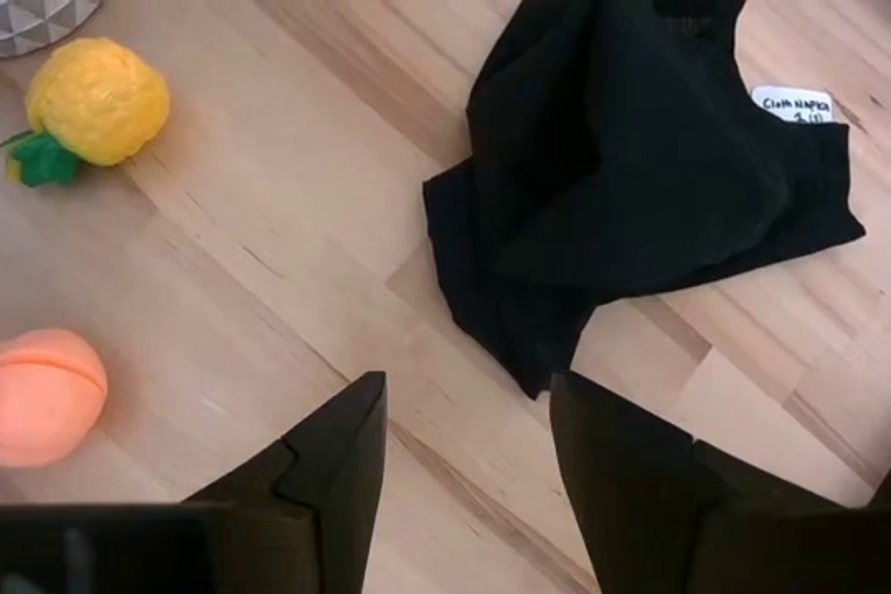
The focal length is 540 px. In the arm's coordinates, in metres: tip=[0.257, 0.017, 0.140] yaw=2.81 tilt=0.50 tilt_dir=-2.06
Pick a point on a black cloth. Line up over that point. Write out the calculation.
Black cloth: pixel (647, 165)
Going straight down, the gripper lands at: (421, 379)
Gap right in the picture: about 0.085 m
Gap up in the picture: about 0.087 m
Picture right, in the arm's axes = (cos(yaw), sin(yaw)) = (cos(2.81), sin(2.81)) = (-0.946, 0.326)
Picture up, in the arm's axes = (-sin(yaw), cos(yaw)) = (-0.326, -0.946)
Move = gap right * picture right + gap up * picture up = 0.085 * (-0.946, 0.326) + 0.087 * (-0.326, -0.946) = (-0.109, -0.055) m
Goal = tip + move = (0.257, 0.017) + (-0.109, -0.055) = (0.148, -0.038) m
Distance to move = sqrt((-0.109)^2 + (-0.055)^2) = 0.122 m
Already lined up (within 0.02 m)? 0.122 >= 0.02, so no
